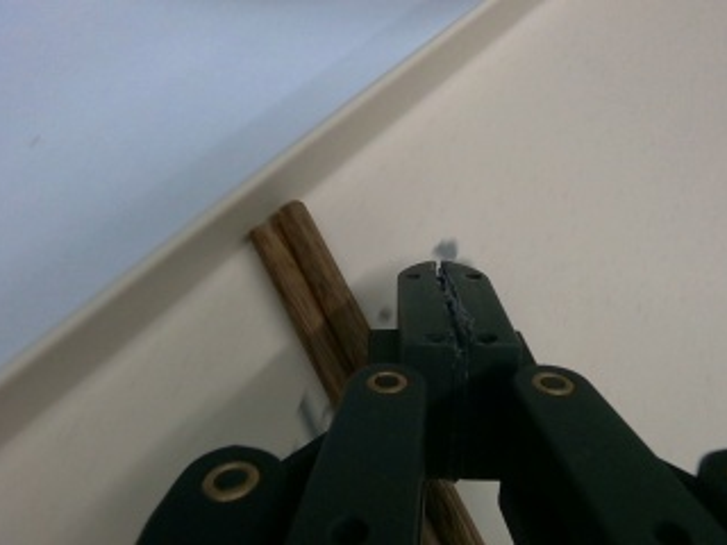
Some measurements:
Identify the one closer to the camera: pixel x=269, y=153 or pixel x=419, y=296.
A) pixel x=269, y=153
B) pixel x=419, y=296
B
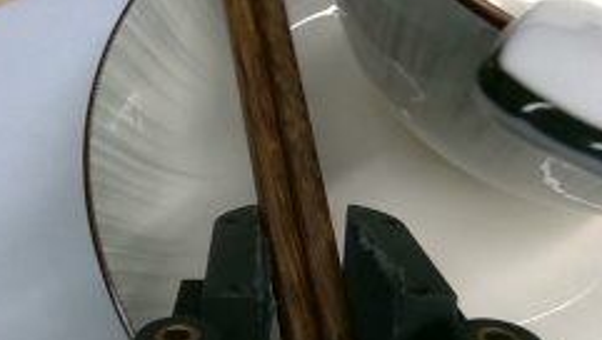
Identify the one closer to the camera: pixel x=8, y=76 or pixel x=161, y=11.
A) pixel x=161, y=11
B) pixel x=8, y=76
A
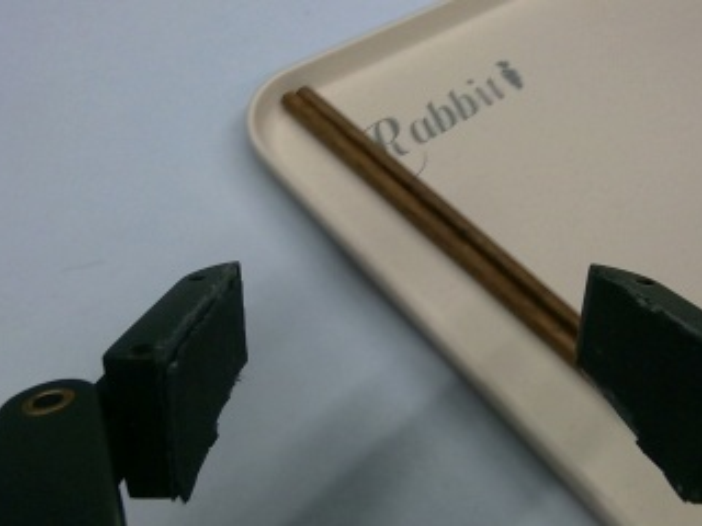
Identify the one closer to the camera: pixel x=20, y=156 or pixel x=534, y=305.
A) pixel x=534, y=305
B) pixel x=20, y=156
A
